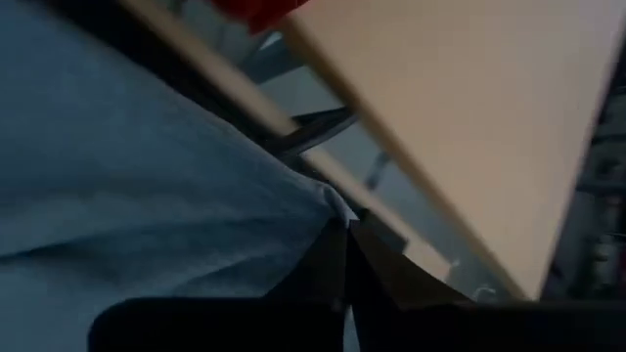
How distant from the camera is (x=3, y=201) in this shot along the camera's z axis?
0.14 meters

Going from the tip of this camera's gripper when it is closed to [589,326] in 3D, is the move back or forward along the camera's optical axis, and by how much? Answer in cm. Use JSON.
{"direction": "back", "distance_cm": 7.5}

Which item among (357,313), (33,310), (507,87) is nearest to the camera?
(357,313)

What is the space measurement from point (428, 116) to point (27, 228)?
263 millimetres

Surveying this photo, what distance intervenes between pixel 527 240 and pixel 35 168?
46.1cm

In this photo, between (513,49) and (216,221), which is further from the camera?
(513,49)

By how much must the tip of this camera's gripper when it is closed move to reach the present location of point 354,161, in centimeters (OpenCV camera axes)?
(2.0, -3.0, 13.3)

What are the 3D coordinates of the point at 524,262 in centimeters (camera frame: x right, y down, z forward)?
(25.4, 10.3, 38.0)

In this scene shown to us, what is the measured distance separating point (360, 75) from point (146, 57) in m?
0.13

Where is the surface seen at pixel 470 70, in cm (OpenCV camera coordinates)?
(14.3, -9.7, 28.8)

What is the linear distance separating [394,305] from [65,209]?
0.17 m

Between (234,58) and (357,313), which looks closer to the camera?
(357,313)

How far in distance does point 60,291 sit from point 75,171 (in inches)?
2.34

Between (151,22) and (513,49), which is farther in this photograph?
(513,49)

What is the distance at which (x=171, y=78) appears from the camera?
17.5cm

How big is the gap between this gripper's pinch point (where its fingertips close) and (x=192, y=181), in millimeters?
102

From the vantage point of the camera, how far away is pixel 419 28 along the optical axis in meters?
0.24

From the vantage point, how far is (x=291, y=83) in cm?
20.4

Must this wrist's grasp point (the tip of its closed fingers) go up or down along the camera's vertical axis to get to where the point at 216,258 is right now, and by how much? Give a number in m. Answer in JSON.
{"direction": "down", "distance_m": 0.028}

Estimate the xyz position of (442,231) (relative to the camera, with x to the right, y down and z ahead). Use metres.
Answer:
(0.126, 0.053, 0.311)

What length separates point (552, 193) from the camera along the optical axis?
16.26 inches

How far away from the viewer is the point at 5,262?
0.472ft

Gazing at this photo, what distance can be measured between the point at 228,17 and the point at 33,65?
92 mm

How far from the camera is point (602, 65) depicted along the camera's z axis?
1.602 ft

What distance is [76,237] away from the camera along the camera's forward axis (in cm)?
15.8

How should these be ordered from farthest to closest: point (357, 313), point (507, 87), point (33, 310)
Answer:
point (507, 87), point (33, 310), point (357, 313)

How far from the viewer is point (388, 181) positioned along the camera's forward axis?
26.4cm
